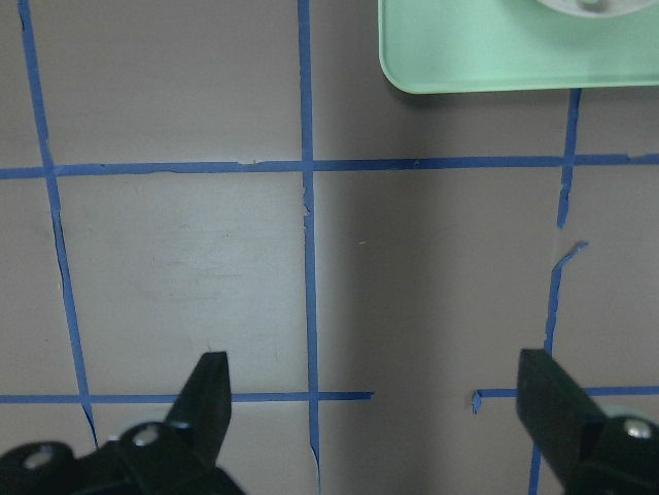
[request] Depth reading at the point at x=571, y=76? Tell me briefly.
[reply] 42.1cm, roughly.
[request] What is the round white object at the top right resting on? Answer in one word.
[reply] Tray
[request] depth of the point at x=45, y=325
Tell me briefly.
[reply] Somewhere near 48.4cm.
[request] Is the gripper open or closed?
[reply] The gripper is open.
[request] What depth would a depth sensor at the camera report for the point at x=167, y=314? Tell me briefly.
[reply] Maybe 48.1cm.
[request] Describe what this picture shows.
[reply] A black gripper is above a beige surface marked with a grid of blue tape, with a light green tray holding a partly visible white round object at the top right.
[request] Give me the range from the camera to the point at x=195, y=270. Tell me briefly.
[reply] 46.9cm from the camera.
